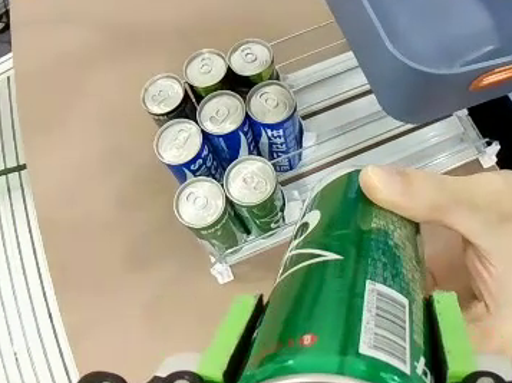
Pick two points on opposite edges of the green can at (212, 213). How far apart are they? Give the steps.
Physical span ≈ 4.6 cm
Endpoints: (186, 227), (228, 205)
Span in pixels = √((228 - 186)² + (227 - 205)²) = 47 px
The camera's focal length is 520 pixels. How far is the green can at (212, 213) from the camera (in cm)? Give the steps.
Depth = focal length · physical span / span in pixels = 520 · 4.6 / 47 = 50.9 cm
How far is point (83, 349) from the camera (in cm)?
56.8
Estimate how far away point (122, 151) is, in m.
0.667
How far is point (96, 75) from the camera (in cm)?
71.5
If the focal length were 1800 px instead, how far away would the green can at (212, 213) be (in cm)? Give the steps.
Depth = focal length · physical span / span in pixels = 1800 · 4.6 / 47 = 176.2 cm
